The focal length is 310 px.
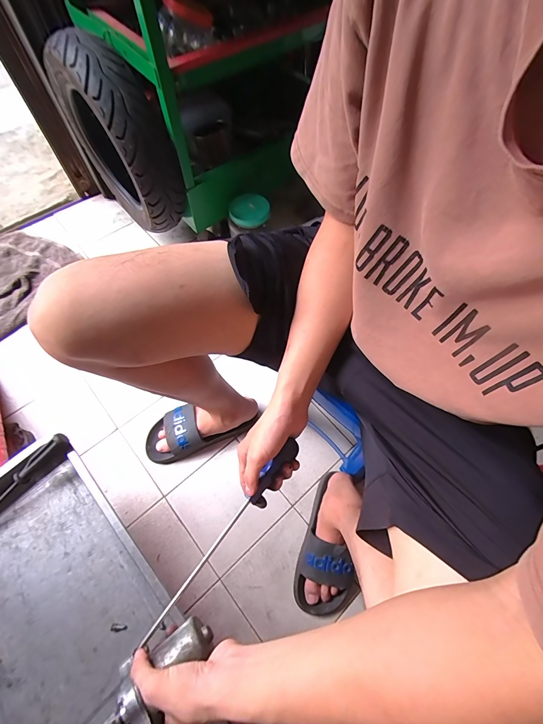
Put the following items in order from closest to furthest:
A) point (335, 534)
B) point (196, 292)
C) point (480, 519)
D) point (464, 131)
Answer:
1. point (464, 131)
2. point (480, 519)
3. point (196, 292)
4. point (335, 534)

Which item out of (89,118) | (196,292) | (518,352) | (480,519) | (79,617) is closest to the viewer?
(518,352)

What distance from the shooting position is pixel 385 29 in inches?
8.20

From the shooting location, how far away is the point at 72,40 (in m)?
0.58

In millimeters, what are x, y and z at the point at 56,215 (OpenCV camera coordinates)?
(-722, -493, 1048)

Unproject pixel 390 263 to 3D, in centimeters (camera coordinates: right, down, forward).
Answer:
(11.2, -9.4, 29.6)

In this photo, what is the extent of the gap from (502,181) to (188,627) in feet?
1.64

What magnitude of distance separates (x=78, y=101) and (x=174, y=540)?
971 mm

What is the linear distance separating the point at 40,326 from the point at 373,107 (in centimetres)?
35.2

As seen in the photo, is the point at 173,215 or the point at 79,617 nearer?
the point at 79,617

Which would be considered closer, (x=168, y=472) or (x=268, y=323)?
(x=268, y=323)

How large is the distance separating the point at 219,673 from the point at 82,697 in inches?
11.00

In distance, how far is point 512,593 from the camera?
0.21 m

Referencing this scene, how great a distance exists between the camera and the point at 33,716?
402 mm

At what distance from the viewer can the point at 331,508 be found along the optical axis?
588 millimetres

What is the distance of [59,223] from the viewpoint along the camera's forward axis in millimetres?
1032

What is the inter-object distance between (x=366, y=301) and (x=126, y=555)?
50.1 centimetres

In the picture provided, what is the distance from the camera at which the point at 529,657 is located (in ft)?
0.60

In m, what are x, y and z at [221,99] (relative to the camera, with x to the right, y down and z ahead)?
(-0.134, -0.698, 0.831)

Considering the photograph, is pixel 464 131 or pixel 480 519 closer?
pixel 464 131

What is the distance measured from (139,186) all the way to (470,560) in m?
0.82

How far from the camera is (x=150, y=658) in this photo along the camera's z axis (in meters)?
0.32

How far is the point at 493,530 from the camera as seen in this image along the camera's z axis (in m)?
0.27
